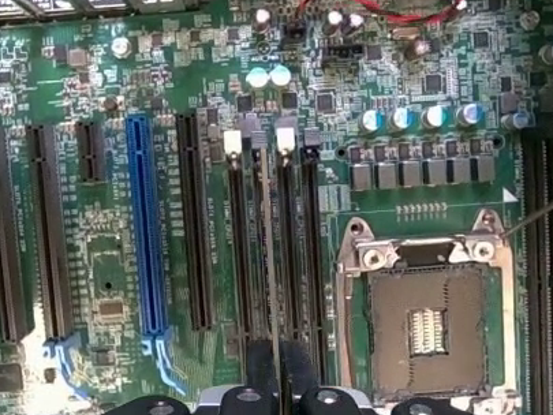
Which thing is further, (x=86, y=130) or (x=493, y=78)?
(x=493, y=78)

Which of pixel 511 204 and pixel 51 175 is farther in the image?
pixel 511 204

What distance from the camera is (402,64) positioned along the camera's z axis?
0.231 metres

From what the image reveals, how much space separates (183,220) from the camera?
0.223 metres

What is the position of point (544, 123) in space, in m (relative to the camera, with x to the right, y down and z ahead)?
(0.107, -0.034, 0.223)

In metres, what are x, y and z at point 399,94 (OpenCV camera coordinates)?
(0.052, -0.048, 0.232)

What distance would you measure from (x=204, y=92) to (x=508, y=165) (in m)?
0.134

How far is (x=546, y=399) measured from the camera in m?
0.245

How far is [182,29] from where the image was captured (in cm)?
22.3

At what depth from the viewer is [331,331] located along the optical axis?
9.25 inches

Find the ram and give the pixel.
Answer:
(262, 284)

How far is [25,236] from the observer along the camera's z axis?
0.222 metres

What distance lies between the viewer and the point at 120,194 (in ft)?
0.739

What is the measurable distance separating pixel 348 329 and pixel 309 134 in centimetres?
8.7

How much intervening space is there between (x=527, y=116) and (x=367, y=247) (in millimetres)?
85

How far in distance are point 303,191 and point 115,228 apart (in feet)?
0.269

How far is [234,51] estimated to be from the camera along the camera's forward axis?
0.225 meters
